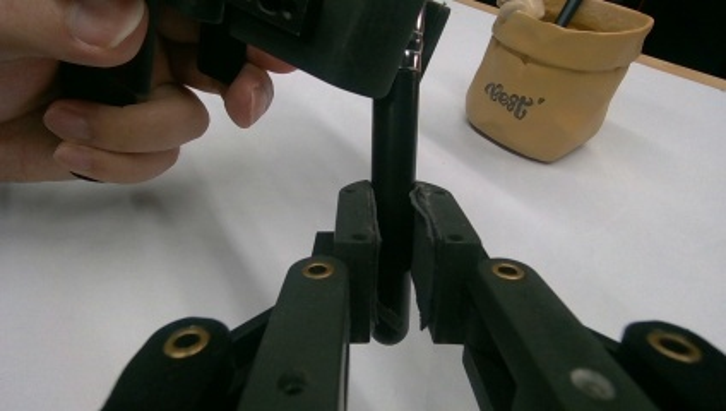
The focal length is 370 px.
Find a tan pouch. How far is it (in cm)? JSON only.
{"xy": [555, 81], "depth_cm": 19.6}
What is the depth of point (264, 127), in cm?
24.6
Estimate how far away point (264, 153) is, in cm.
22.5
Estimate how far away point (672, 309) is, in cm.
15.4
